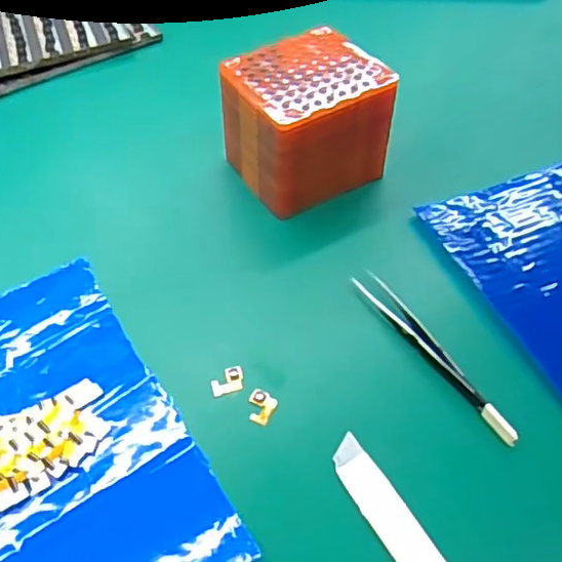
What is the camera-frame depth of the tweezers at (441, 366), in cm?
35.0
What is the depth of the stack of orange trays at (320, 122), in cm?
43.4
